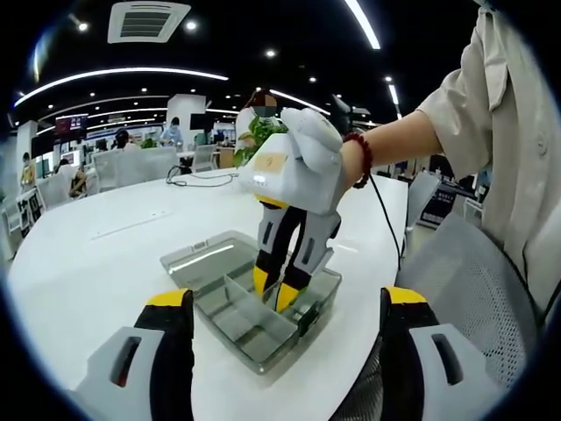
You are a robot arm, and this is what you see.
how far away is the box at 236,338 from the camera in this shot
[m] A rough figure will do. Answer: approx. 0.17 m
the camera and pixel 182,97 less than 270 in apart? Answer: yes
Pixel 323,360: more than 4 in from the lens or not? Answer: yes
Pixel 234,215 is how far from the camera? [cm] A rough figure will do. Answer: approx. 51 cm
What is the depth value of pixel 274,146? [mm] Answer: approx. 125 mm
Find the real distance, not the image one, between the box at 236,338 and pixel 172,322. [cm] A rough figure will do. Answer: approx. 15 cm
